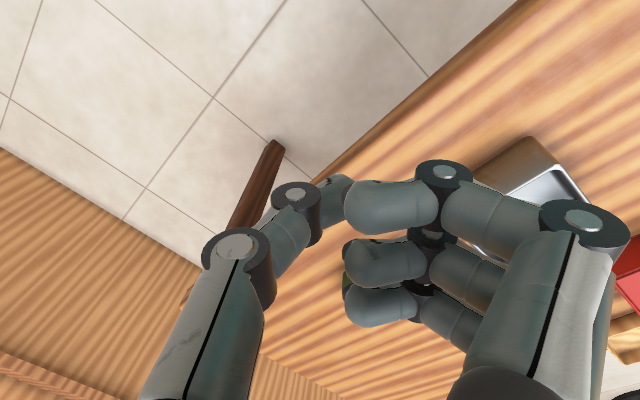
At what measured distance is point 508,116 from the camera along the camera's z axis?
427 millimetres

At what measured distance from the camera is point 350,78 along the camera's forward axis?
1.177m

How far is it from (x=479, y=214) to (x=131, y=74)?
145.5 centimetres

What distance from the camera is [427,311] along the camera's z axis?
0.323 ft

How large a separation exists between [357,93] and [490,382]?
123.9cm

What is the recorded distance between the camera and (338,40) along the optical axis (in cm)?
110.8

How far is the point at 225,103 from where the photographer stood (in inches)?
50.08

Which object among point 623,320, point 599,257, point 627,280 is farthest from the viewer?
point 623,320

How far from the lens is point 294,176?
143.9cm

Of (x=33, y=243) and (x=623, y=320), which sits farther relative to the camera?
(x=33, y=243)

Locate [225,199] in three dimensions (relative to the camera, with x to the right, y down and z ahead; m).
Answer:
(-0.438, -0.002, 1.547)

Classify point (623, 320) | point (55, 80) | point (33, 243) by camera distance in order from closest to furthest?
1. point (623, 320)
2. point (55, 80)
3. point (33, 243)

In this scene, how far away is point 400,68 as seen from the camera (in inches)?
44.97

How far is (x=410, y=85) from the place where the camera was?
1.173m

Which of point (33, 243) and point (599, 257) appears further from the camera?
point (33, 243)

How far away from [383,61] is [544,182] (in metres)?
0.805

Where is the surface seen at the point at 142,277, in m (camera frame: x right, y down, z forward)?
(-0.846, 0.370, 1.591)

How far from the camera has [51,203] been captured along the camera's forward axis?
4.908ft

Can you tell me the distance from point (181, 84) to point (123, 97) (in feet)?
0.832

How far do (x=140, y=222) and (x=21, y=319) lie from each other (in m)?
0.601

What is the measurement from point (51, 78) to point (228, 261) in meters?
1.630

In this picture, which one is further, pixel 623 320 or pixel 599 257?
pixel 623 320

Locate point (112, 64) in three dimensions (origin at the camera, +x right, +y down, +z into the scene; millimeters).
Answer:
(-760, -496, 1222)
